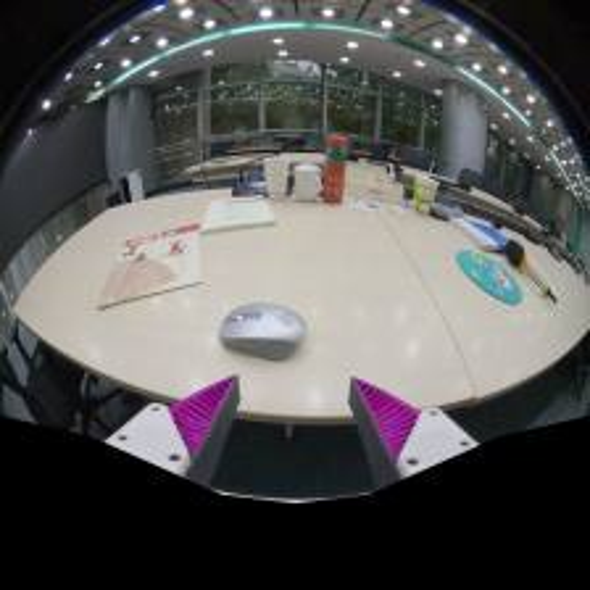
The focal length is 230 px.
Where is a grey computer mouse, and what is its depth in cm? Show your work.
Pixel: (262, 327)
Opposite edges: (256, 353), (271, 303)
Apparent size = sqrt((271 - 256)**2 + (353 - 303)**2) = 52 px
Physical size ~ 5.9 cm
Depth = focal length * physical size / apparent size = 230 * 5.9 / 52 = 26.1 cm
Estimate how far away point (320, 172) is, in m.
0.629
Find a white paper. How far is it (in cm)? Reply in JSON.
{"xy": [238, 214], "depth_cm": 56.9}
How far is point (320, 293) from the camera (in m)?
0.337
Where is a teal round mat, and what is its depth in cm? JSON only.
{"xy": [491, 275], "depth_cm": 40.2}
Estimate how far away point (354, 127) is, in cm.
419.0
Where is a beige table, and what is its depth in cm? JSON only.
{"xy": [343, 277], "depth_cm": 36.9}
